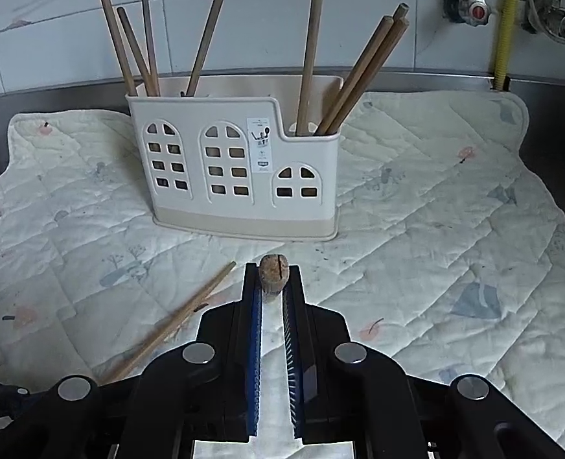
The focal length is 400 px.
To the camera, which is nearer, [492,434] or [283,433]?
[492,434]

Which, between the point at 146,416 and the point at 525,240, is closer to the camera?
the point at 146,416

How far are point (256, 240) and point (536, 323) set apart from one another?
10.51 inches

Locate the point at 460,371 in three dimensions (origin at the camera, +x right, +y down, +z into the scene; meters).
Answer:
(0.124, 0.103, 0.249)

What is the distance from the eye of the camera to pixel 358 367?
7.7 centimetres

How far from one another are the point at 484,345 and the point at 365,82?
8.44 inches

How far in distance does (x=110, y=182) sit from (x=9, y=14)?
0.343m

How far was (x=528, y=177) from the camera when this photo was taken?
445 mm

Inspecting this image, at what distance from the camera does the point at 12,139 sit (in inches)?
21.27

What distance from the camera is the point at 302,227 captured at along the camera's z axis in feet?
1.241

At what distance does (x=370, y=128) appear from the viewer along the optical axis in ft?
1.606

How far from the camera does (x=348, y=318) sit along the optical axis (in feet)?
0.989

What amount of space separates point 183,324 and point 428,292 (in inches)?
7.88

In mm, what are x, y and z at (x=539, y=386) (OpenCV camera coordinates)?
(181, 117, 225)

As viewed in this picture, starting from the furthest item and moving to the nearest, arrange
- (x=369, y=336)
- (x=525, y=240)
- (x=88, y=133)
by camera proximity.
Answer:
(x=88, y=133) > (x=525, y=240) > (x=369, y=336)

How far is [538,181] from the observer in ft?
1.434

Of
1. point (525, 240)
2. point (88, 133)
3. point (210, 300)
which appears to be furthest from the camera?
point (88, 133)

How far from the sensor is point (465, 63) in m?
0.464

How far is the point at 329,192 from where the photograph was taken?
0.357m

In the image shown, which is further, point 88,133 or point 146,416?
point 88,133

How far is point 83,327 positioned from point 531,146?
0.595 meters

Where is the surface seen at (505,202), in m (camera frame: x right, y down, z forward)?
(0.258, -0.024, 0.409)
